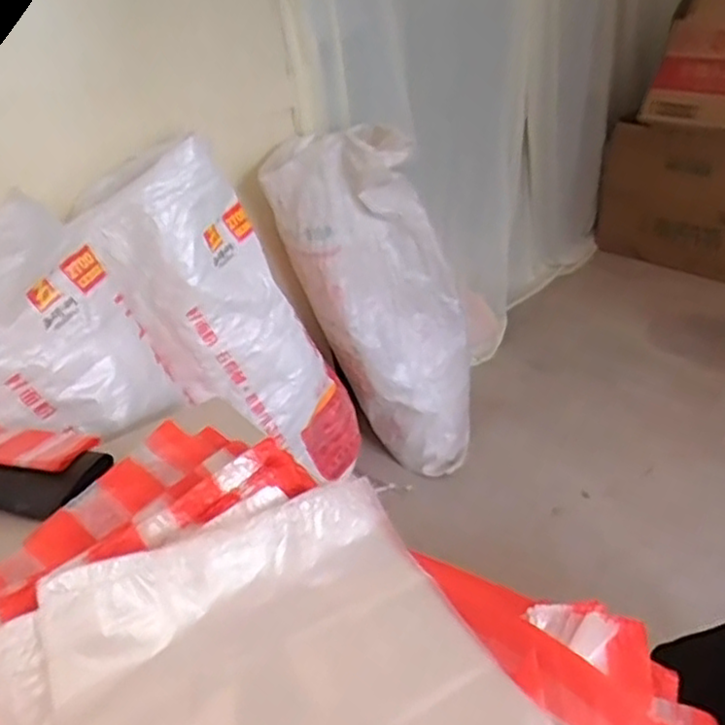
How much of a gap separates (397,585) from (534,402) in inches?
42.79

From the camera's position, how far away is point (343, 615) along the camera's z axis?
0.53 meters

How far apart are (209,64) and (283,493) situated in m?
0.91

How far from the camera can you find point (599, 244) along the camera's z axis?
2167 mm

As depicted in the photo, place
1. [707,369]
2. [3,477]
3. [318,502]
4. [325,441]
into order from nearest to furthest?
[318,502] → [3,477] → [325,441] → [707,369]

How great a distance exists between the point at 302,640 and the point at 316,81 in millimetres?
1079

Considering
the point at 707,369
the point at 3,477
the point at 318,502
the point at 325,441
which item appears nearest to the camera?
the point at 318,502

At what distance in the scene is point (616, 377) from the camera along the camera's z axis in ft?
5.27

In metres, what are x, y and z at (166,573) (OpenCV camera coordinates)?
(-0.145, 0.157, 0.522)

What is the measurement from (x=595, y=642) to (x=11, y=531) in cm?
70.2

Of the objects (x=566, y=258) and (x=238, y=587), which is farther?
(x=566, y=258)

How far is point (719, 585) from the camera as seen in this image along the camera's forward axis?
115.1cm

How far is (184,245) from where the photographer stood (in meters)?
1.02

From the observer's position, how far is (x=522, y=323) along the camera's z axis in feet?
5.76

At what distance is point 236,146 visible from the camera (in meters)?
1.28

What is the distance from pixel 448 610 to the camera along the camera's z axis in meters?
0.50

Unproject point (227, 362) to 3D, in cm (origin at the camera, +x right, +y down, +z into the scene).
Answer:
(-21.1, -0.1, 110.8)

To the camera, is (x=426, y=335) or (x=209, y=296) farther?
(x=426, y=335)

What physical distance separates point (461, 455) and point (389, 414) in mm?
170

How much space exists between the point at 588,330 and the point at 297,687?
4.734ft

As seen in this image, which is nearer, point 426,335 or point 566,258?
point 426,335

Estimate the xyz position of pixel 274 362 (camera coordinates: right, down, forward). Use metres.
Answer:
(-0.142, -0.001, 1.140)

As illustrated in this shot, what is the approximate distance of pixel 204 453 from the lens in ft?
2.16
